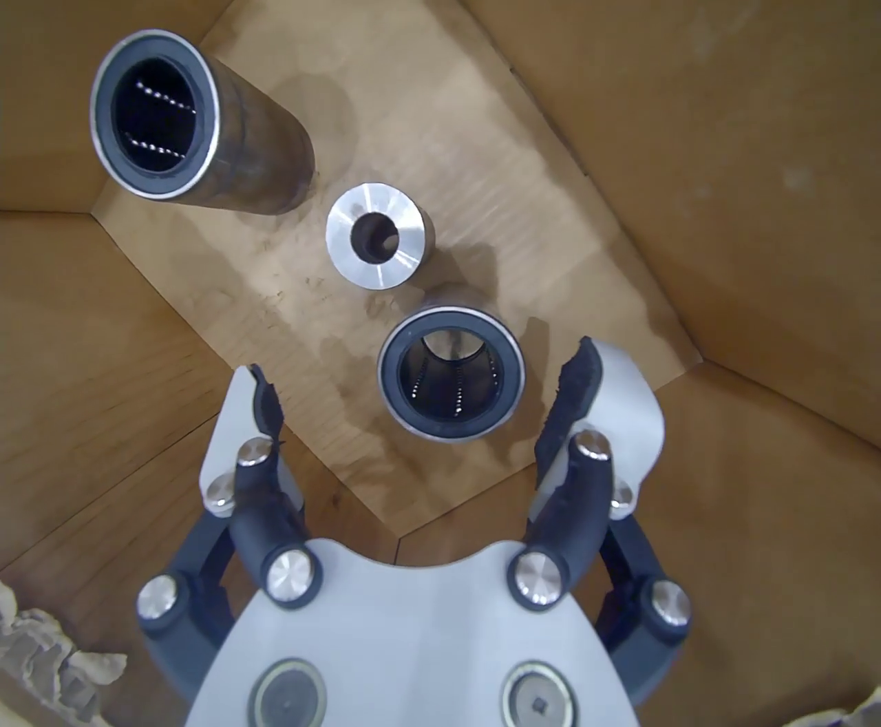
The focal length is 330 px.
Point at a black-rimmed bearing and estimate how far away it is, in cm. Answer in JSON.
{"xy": [452, 374], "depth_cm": 16.1}
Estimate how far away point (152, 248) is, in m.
0.181
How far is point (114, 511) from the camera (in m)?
0.112
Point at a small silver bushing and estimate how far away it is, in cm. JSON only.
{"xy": [378, 238], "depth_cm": 14.3}
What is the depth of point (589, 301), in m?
0.162
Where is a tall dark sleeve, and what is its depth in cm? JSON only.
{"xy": [207, 144], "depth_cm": 9.6}
